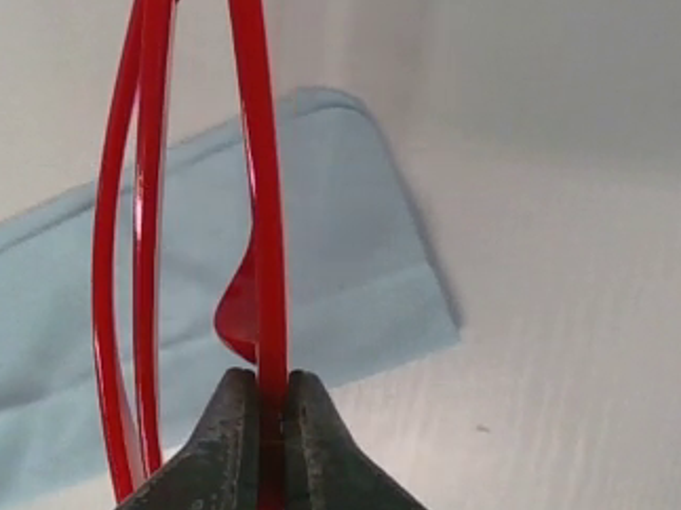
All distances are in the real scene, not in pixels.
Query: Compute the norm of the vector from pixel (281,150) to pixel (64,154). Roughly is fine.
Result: 5 centimetres
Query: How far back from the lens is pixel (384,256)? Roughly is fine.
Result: 21 centimetres
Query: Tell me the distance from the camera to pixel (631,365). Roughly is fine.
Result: 22 centimetres
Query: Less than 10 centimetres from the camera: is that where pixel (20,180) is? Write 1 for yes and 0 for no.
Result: 0
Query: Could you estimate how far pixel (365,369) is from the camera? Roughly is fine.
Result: 22 centimetres
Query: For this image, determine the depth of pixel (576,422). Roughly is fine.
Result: 22 centimetres
